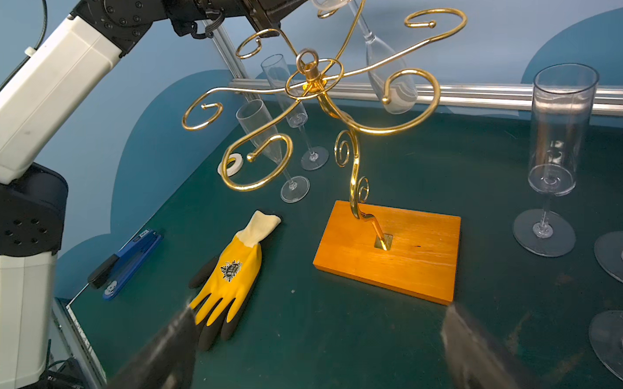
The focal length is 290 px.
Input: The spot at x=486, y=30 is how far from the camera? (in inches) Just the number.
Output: 18.9
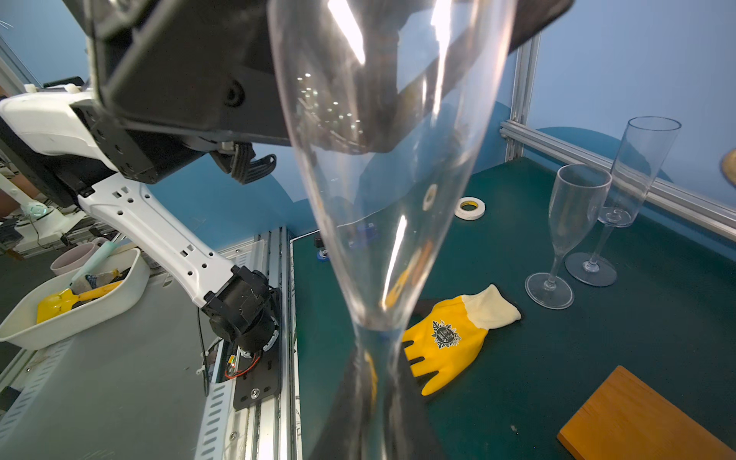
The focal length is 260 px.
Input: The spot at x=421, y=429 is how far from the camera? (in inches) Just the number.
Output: 2.4
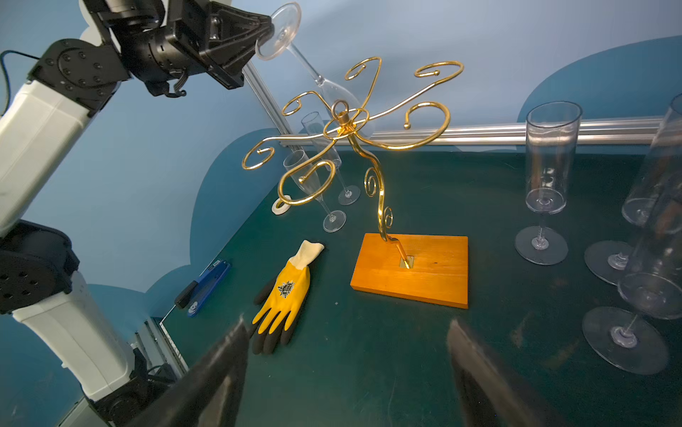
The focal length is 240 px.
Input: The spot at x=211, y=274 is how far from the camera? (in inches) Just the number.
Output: 27.4
